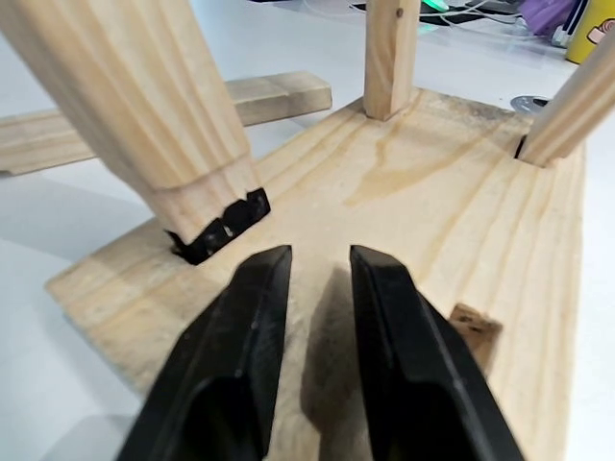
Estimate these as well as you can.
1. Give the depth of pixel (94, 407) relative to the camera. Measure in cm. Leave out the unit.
8
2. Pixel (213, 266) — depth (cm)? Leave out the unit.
11
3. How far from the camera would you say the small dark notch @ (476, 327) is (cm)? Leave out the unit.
10
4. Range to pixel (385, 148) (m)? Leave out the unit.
0.17
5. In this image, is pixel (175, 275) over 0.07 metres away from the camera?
Yep.
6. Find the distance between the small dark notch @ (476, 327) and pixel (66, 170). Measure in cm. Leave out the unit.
23
